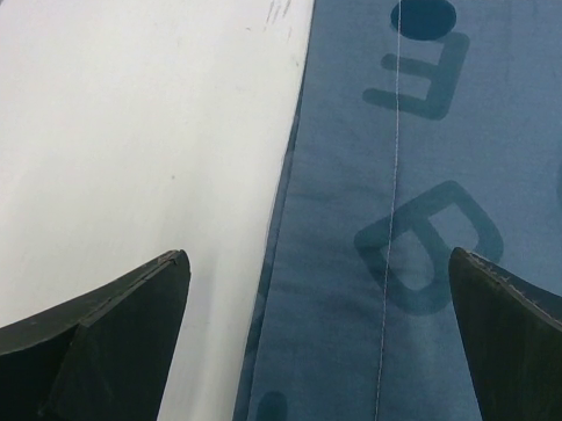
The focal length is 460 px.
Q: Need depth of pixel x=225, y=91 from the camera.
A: 23.1 cm
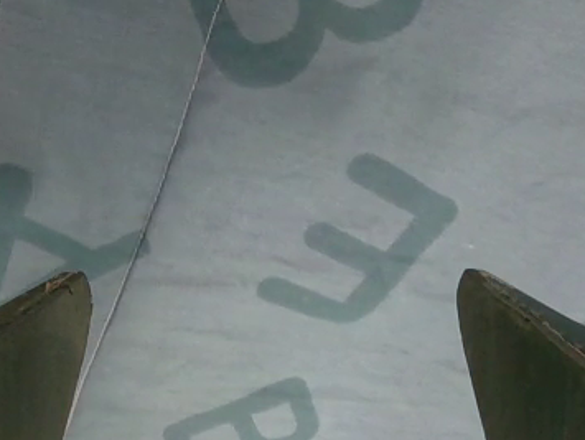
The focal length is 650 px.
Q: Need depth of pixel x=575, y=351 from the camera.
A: 9.5 cm
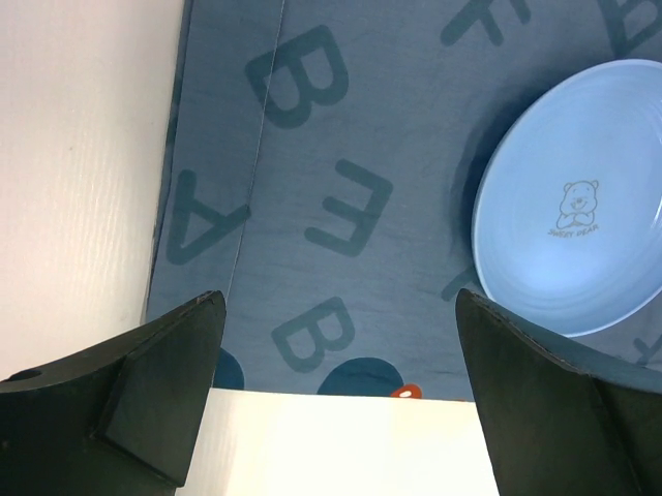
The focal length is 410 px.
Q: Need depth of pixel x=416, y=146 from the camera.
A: 26.2 cm
